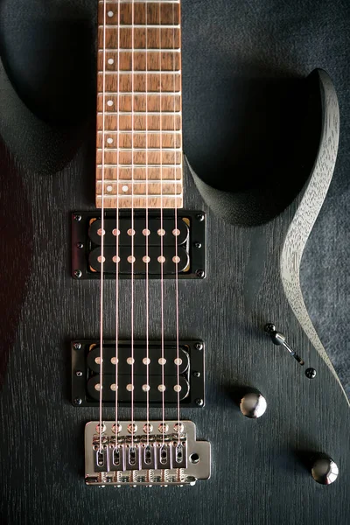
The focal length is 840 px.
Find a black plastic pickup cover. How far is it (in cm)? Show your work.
Pixel: (156, 224)
Edges: (72, 245), (205, 243)
Apparent span = sqrt((205 - 72)^2 + (245 - 243)^2) = 133 px
Physical span: about 9.0 cm
Depth = focal length * physical span / apparent span = 840 * 9.0 / 133 = 56.8 cm
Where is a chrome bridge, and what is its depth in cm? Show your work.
Pixel: (144, 454)
Edges: (85, 452), (209, 455)
Apparent span = sqrt((209 - 85)^2 + (455 - 452)^2) = 124 px
Physical span: about 8.3 cm
Depth = focal length * physical span / apparent span = 840 * 8.3 / 124 = 56.2 cm
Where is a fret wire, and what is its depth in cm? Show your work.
Pixel: (142, 132)
Edges: (97, 131), (181, 132)
Apparent span = sqrt((181 - 97)^2 + (132 - 131)^2) = 84 px
Physical span: about 5.7 cm
Depth = focal length * physical span / apparent span = 840 * 5.7 / 84 = 57.0 cm
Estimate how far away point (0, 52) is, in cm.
64.0
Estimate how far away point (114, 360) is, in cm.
56.5
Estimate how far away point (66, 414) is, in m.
0.567
